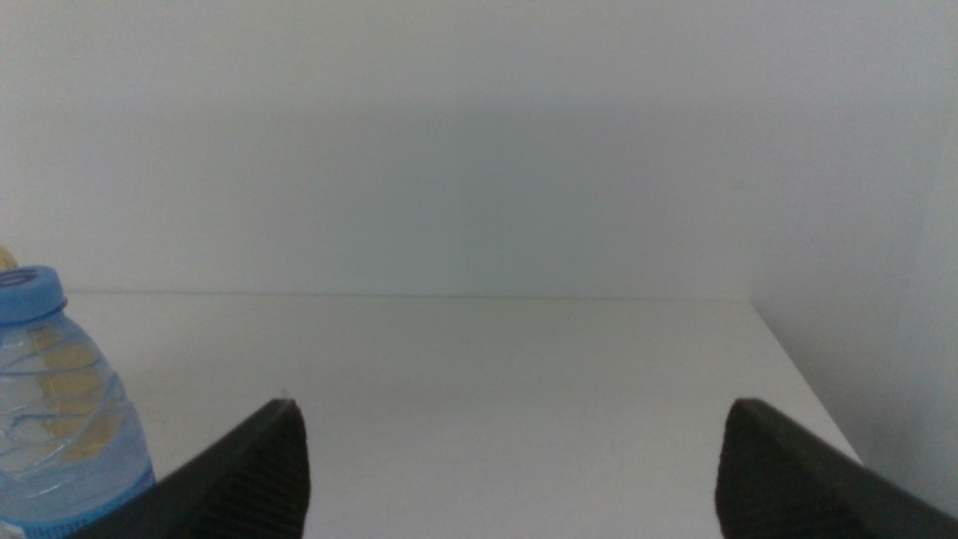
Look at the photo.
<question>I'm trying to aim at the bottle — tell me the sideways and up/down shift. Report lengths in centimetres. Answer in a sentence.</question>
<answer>For the TCP to aim directly at the bottle, the required in-plane correction is 17.1 centimeters to the left and 9.7 centimeters down.</answer>
